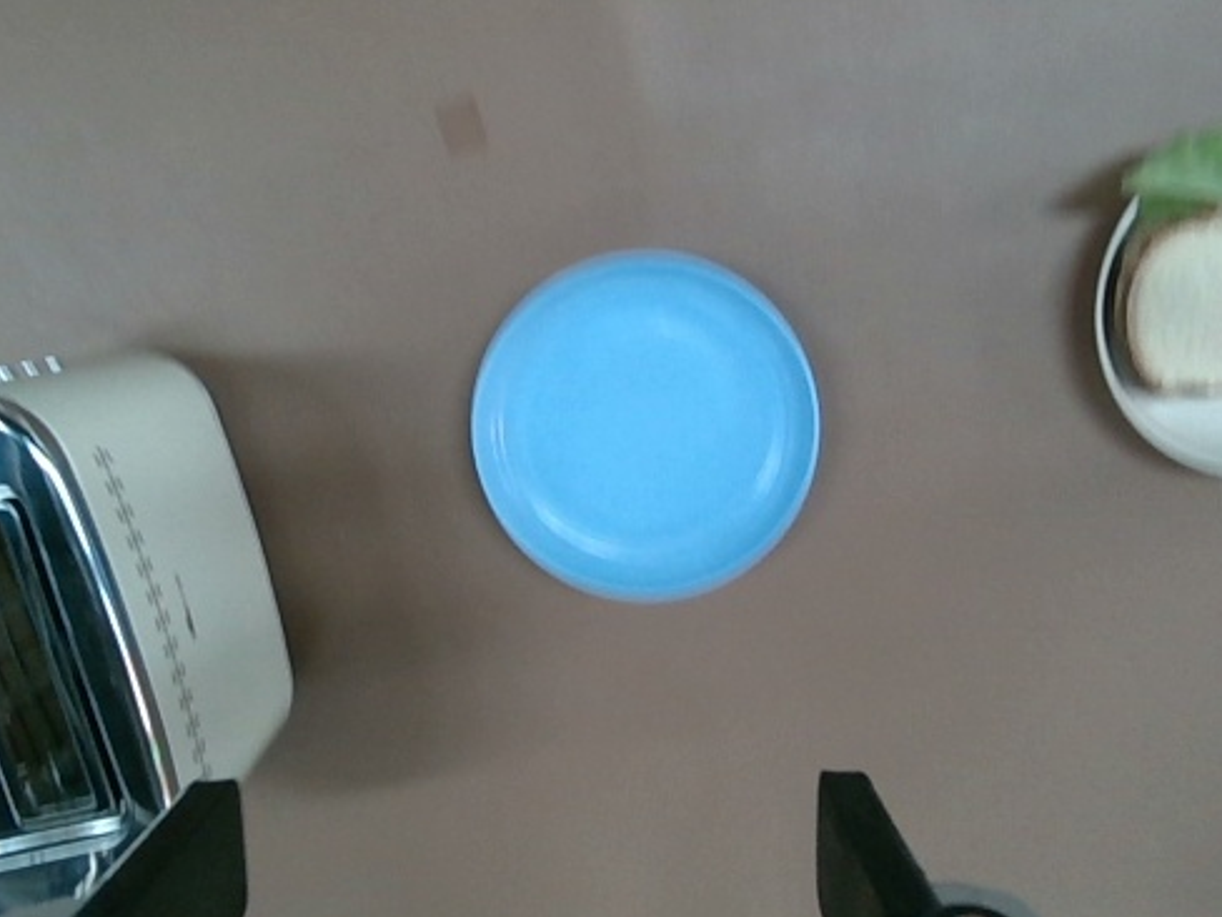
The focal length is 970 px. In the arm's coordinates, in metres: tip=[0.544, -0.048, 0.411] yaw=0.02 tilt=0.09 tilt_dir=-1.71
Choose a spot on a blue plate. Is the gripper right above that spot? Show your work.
Blue plate: at (644, 432)
Going straight down, the gripper lands at: (591, 411)
Gap right in the image ≈ 0.031 m
Gap up in the image ≈ -0.014 m
Image right, in the arm's axes = (cos(yaw), sin(yaw)) = (cos(0.02), sin(0.02)) = (1.000, 0.020)
Image up, in the arm's axes = (-sin(yaw), cos(yaw)) = (-0.020, 1.000)
Move = gap right · image right + gap up · image up = 0.031 · (1.000, 0.020) + (-0.014) · (-0.020, 1.000) = (0.031, -0.013) m
New position = tip + move = (0.544, -0.048) + (0.031, -0.013) = (0.575, -0.061) m
Length of the move = √(0.031² + (-0.013)²) = 0.034 m
Lined up (within 0.02 m)? 0.034 ≥ 0.02, so no
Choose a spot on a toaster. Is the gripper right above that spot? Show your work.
Toaster: at (36, 642)
Going straight down, the gripper lands at: (591, 411)
Gap right in the image ≈ -0.246 m
Gap up in the image ≈ -0.074 m
Image right, in the arm's axes = (cos(yaw), sin(yaw)) = (cos(0.02), sin(0.02)) = (1.000, 0.020)
Image up, in the arm's axes = (-sin(yaw), cos(yaw)) = (-0.020, 1.000)
Move = gap right · image right + gap up · image up = -0.246 · (1.000, 0.020) + (-0.074) · (-0.020, 1.000) = (-0.245, -0.079) m
New position = tip + move = (0.544, -0.048) + (-0.245, -0.079) = (0.299, -0.127) m
Length of the move = √((-0.245)² + (-0.079)²) = 0.257 m
Lined up (within 0.02 m)? 0.257 ≥ 0.02, so no
